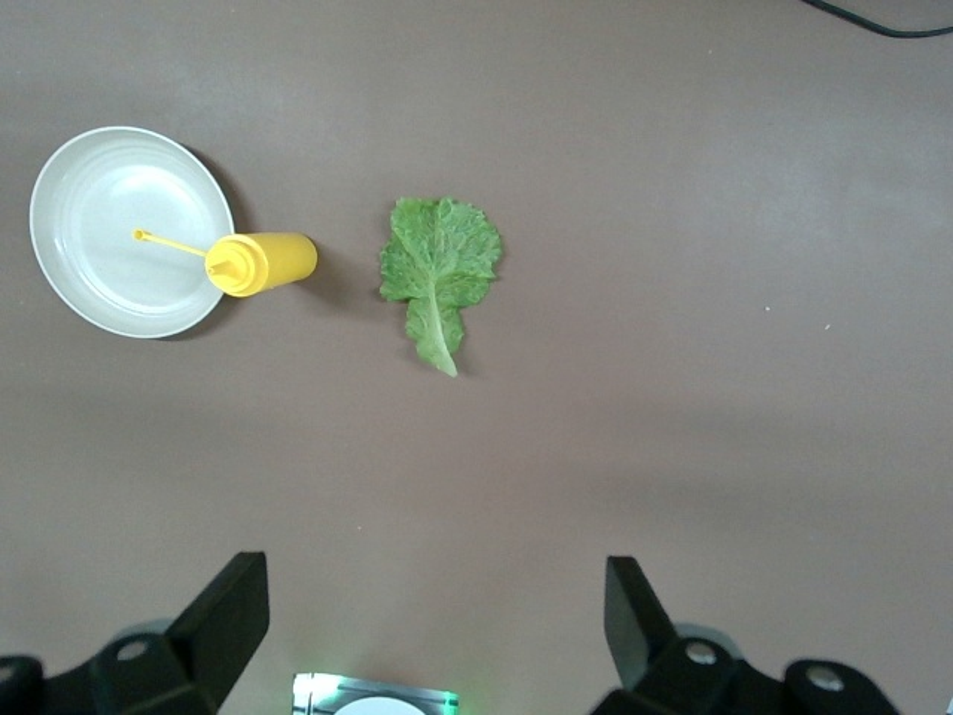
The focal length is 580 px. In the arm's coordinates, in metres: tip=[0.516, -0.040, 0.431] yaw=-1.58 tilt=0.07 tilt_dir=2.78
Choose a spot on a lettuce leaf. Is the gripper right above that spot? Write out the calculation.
Lettuce leaf: at (441, 252)
Going straight down, the gripper lands at: (476, 339)
Gap right in the image: about -0.033 m
Gap up in the image: about 0.088 m
Image right, in the arm's axes = (cos(yaw), sin(yaw)) = (cos(-1.58), sin(-1.58)) = (-0.009, -1.000)
Image up, in the arm's axes = (-sin(yaw), cos(yaw)) = (1.000, -0.009)
Move = gap right * image right + gap up * image up = -0.033 * (-0.009, -1.000) + 0.088 * (1.000, -0.009) = (0.088, 0.032) m
Target = tip + move = (0.516, -0.040) + (0.088, 0.032) = (0.604, -0.008) m
Length of the move = sqrt(0.088^2 + 0.032^2) = 0.094 m
Lined up (within 0.02 m)? 0.094 >= 0.02, so no
